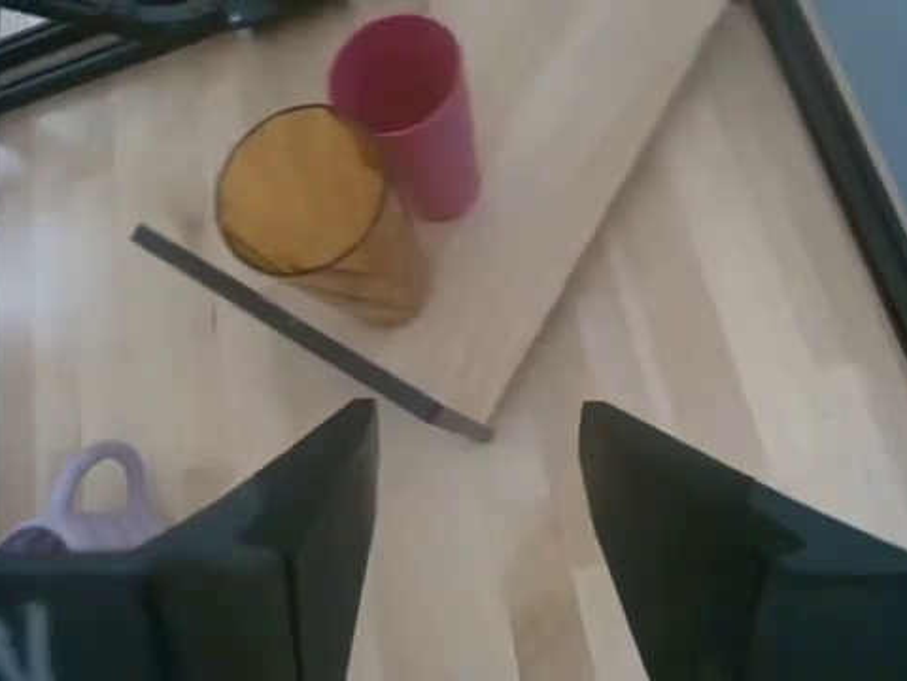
Which of the image's two halves, left or right, should you print if you want the purple handled mug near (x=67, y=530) out of the print? Answer: right
After img = np.flipud(img), which side of the tall amber translucent tumbler is the purple handled mug on, left or right? Answer: left
Seen from the wrist camera, if the arm fetches the tall amber translucent tumbler and brings it back to the gripper's starting point, is the trip back a move to the left? Answer: no
A caption banner slides in from one edge of the photo. From which edge, bottom or top, must it come to cover the purple handled mug before the tall amber translucent tumbler? Answer: bottom
